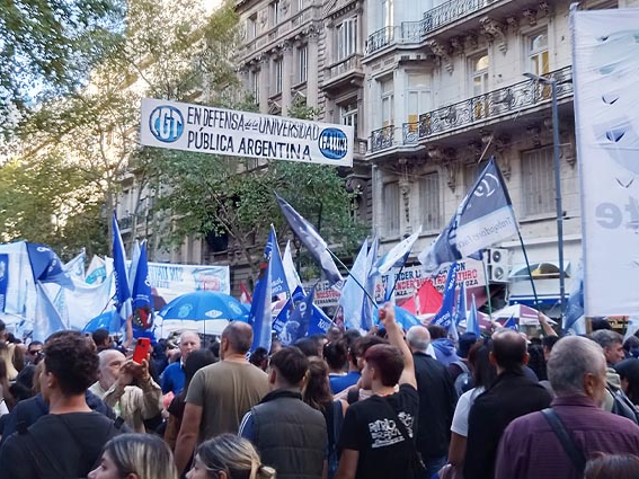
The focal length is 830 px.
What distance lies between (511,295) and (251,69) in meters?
19.4

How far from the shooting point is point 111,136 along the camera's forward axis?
33935 millimetres

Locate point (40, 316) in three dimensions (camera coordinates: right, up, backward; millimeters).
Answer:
(-4487, -1230, -13398)

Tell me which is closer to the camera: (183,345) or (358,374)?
(358,374)

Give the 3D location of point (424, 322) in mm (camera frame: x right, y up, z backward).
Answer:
(1730, -1376, -13752)

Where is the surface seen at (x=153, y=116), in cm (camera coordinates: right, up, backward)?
(-170, 126, -857)

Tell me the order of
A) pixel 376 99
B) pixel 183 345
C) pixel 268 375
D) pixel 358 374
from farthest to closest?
pixel 376 99
pixel 183 345
pixel 358 374
pixel 268 375

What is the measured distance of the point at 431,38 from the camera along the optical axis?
27.0 m

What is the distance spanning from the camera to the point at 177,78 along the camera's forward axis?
104 ft

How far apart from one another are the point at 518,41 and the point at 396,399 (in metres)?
21.3

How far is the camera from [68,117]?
17315 mm

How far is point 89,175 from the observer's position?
33938 millimetres

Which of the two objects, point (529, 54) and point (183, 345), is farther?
point (529, 54)

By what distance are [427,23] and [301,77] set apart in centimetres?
845

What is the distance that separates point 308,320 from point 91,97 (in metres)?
22.6

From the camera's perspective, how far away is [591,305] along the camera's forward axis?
464cm

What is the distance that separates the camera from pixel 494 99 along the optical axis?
24249 mm

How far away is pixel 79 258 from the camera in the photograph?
2068 centimetres

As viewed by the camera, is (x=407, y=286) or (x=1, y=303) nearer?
(x=1, y=303)

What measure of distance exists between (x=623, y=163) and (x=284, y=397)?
8.13ft

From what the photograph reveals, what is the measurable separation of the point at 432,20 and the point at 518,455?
996 inches

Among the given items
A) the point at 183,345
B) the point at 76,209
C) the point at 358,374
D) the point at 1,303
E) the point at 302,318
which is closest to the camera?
the point at 358,374

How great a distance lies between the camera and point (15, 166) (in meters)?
41.3
